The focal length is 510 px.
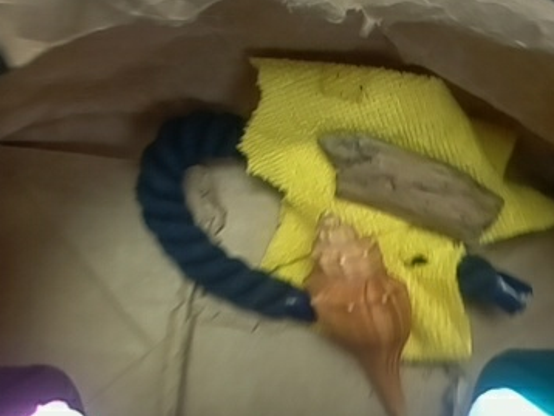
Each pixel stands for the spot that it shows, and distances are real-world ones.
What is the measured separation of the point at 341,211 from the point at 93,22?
10.2cm

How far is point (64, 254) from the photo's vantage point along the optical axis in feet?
0.644

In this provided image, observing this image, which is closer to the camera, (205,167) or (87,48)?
(87,48)

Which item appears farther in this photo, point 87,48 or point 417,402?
point 417,402

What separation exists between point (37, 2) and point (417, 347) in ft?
0.525

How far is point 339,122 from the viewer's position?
0.175m

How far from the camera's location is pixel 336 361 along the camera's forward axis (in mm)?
194

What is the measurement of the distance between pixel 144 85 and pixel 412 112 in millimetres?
97

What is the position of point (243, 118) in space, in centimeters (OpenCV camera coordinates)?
(-1.3, -3.5, 19.9)

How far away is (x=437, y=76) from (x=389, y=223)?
0.170 feet

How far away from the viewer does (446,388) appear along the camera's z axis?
0.633 ft

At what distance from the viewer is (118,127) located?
0.205 meters

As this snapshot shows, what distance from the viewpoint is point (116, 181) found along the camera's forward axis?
20.3cm

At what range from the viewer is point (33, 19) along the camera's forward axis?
4.20 inches

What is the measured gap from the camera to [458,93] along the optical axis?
17.6cm

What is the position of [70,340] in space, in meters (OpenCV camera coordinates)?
(-0.078, 0.051, 0.189)

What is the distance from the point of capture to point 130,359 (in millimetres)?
189

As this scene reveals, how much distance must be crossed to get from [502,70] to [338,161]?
0.059 meters

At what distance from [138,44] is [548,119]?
0.130 meters

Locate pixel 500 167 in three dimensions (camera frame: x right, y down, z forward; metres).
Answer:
(0.083, -0.015, 0.190)
